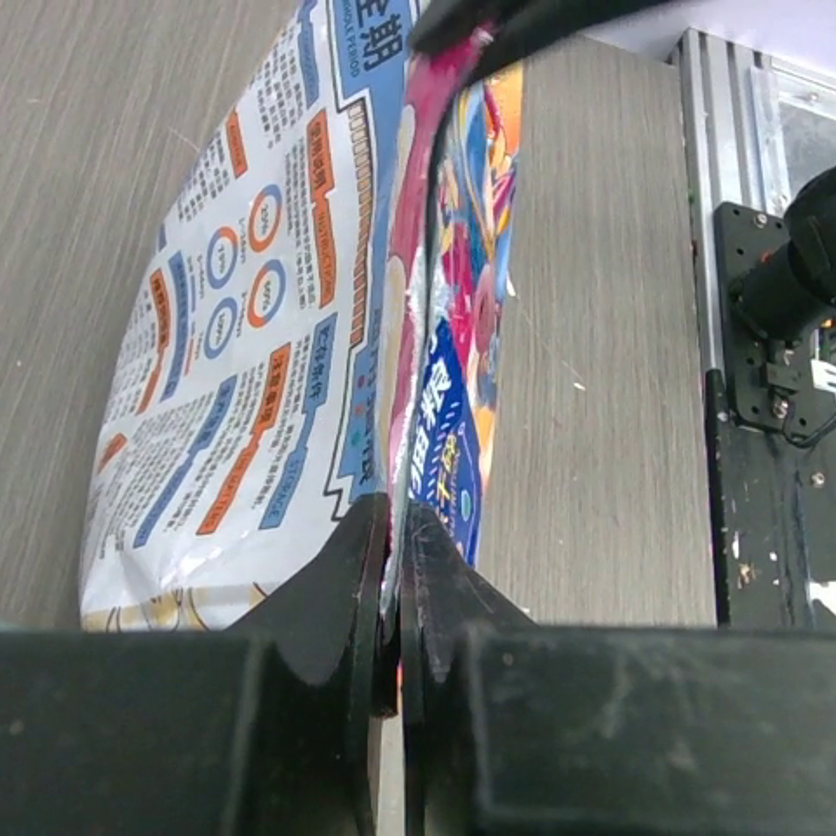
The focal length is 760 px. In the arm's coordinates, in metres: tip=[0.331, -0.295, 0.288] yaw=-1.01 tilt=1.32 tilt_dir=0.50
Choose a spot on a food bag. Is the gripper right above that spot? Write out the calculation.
Food bag: at (302, 391)
Where the gripper would land: (277, 675)
Error right in the picture ≈ -0.014 m (measured in the arm's xy plane; from this camera angle, the point appears right of the landing spot)
Error up in the picture ≈ 0.050 m
Picture right, in the arm's axes = (cos(yaw), sin(yaw)) = (cos(-1.01), sin(-1.01)) = (0.532, -0.847)
Picture up, in the arm's axes = (-sin(yaw), cos(yaw)) = (0.847, 0.532)
Move = error right × picture right + error up × picture up = -0.014 × (0.532, -0.847) + 0.050 × (0.847, 0.532) = (0.035, 0.038) m
Target = tip + move = (0.331, -0.295) + (0.035, 0.038) = (0.366, -0.257) m
Distance to move = √(0.035² + 0.038²) = 0.052 m
Lined up (within 0.02 m)? 0.052 ≥ 0.02, so no
